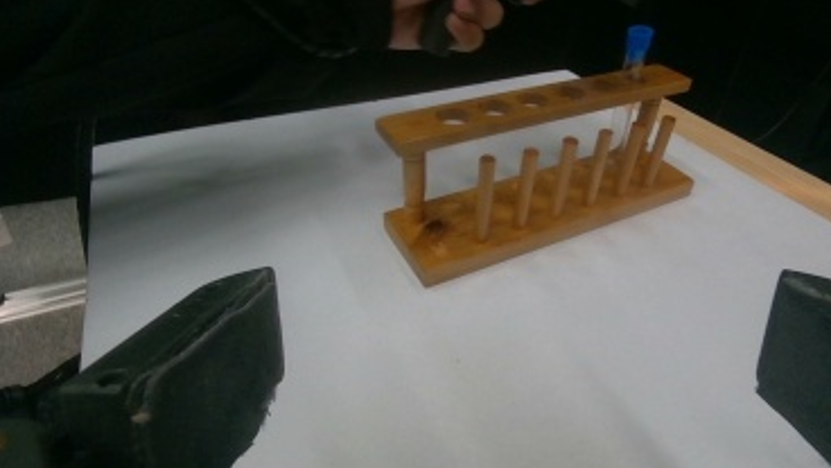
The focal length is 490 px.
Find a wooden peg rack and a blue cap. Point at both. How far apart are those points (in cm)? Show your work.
Wooden peg rack: pixel (457, 231), depth ≈ 32.7 cm
Blue cap: pixel (640, 32), depth ≈ 32.9 cm
Difference across the image ≈ 18.2 cm
Depth difference = 32.9 - 32.7 = 0.2 cm
Total distance = √(difference across the image² + depth difference²) = √(18.2² + 0.2²) = 18.2 cm
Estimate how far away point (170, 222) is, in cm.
34.9
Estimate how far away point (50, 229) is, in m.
1.31
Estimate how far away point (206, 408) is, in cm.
6.7
